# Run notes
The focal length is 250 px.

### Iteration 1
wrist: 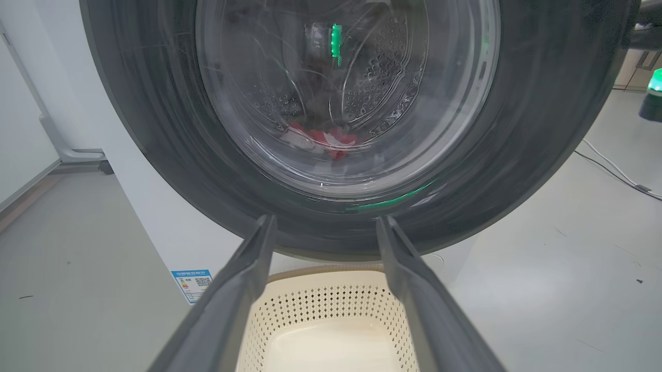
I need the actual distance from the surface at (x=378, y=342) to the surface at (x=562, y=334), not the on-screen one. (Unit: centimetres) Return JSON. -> {"answer_cm": 37.1}

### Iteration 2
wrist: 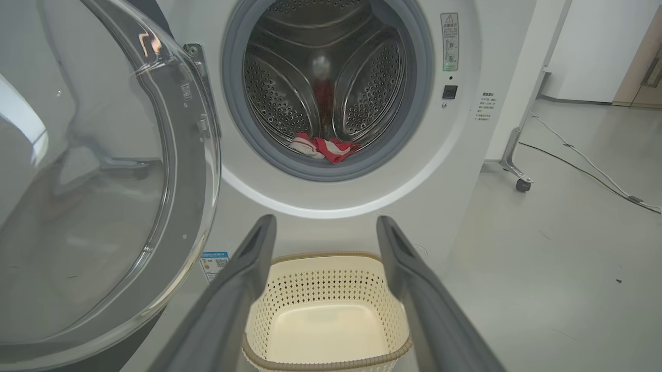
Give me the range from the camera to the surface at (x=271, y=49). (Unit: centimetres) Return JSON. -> {"answer_cm": 61.4}
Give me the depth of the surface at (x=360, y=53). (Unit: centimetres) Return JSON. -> {"answer_cm": 59.0}
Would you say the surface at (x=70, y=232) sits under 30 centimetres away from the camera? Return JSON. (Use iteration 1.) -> {"answer": false}
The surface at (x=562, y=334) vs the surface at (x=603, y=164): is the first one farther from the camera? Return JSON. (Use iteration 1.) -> {"answer": false}
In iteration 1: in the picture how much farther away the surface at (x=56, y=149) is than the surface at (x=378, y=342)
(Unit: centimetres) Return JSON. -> {"answer_cm": 35.2}
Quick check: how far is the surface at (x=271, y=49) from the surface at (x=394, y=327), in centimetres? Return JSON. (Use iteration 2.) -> {"answer_cm": 66.6}
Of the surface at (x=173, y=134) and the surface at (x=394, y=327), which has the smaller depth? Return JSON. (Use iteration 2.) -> {"answer": "surface at (x=173, y=134)"}
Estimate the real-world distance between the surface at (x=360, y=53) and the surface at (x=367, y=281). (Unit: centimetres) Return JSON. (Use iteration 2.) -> {"answer_cm": 51.8}
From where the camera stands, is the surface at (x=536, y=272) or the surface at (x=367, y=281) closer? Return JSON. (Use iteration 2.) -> {"answer": "surface at (x=367, y=281)"}
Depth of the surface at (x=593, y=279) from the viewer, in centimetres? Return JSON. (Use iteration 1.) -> {"answer_cm": 57.8}
